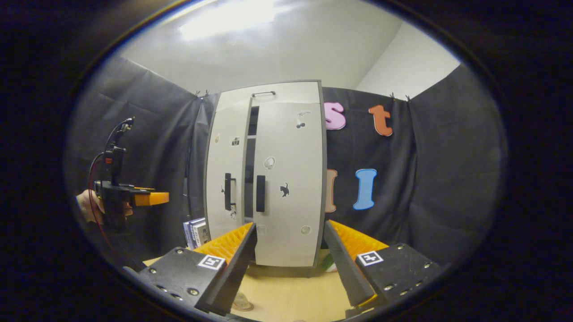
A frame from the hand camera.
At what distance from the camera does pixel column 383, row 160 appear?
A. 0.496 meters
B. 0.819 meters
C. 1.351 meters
B. 0.819 meters

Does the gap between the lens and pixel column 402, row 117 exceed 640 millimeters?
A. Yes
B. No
A. Yes

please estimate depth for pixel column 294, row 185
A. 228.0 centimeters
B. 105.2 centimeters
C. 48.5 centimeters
C. 48.5 centimeters

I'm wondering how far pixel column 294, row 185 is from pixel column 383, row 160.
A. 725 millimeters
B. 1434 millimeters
A. 725 millimeters

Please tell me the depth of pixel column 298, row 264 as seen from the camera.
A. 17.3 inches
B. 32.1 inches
A. 17.3 inches

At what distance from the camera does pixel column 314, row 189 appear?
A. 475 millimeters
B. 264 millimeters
A. 475 millimeters

